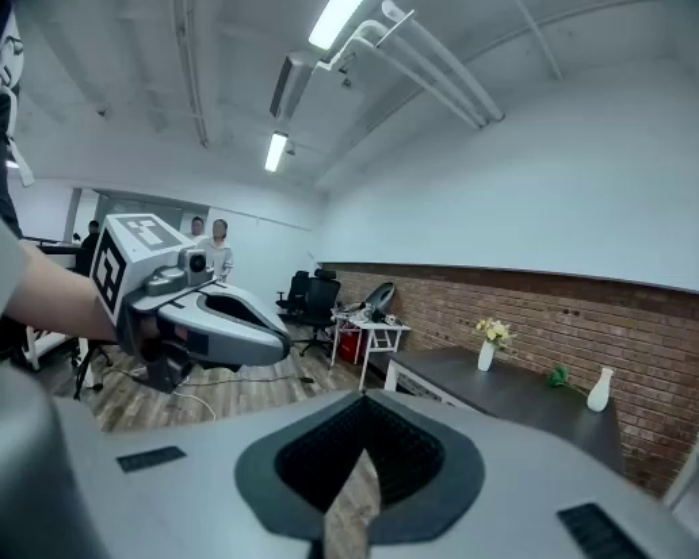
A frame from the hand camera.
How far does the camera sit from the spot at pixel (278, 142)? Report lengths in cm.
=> 261.2 cm
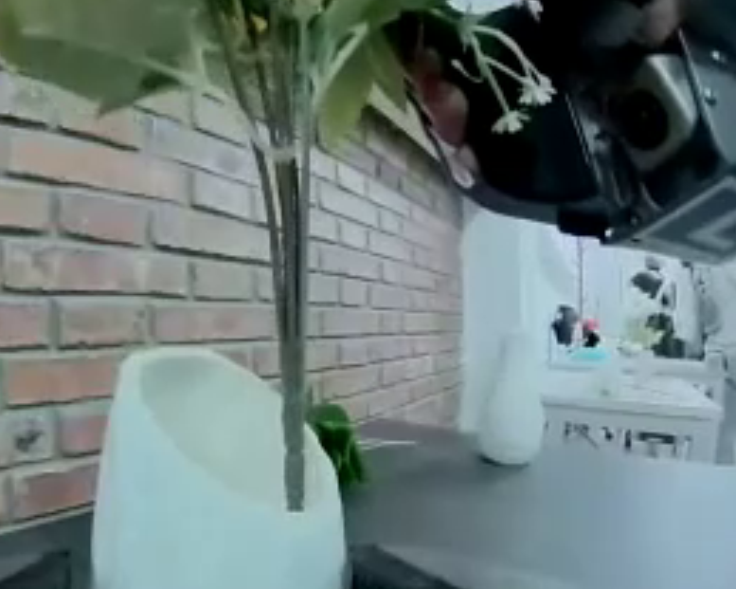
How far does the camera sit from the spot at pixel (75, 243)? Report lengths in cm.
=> 38.0 cm
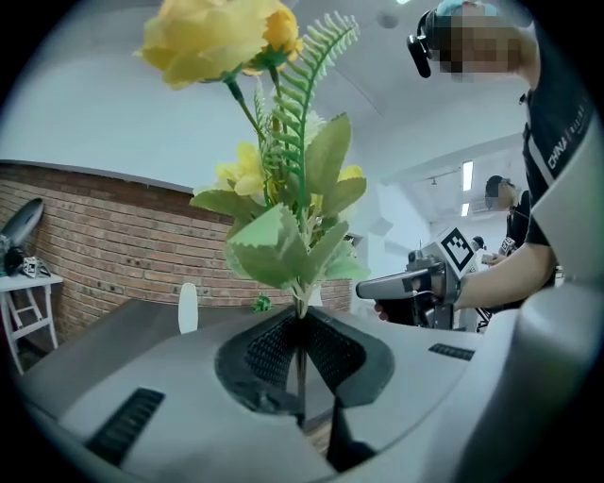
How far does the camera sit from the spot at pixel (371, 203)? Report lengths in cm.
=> 148.3 cm
